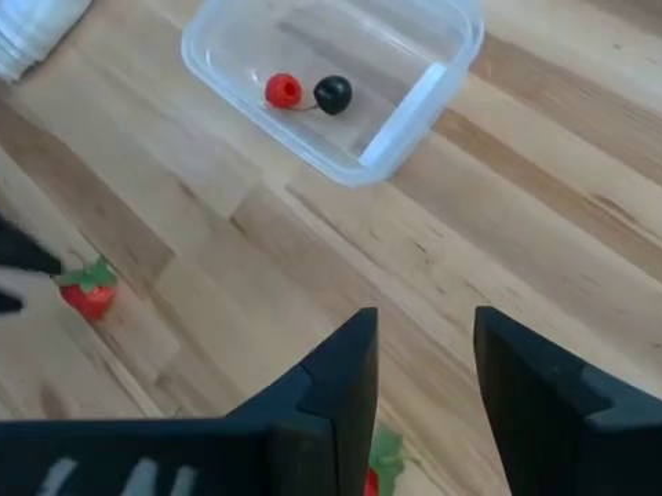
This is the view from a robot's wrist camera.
Q: Were the strawberry located at (x=87, y=284) dragged directly away from the gripper, would it drift right or left in this view?
A: left
Q: Which horizontal direction in the camera image points from the strawberry located at (x=87, y=284) toward the dark cherry located at (x=333, y=90): left or right?
A: right
Q: Scrolling through this picture from its lower end, which of the strawberry located at (x=87, y=284) or the dark cherry located at (x=333, y=90) do you come across first?
A: the strawberry
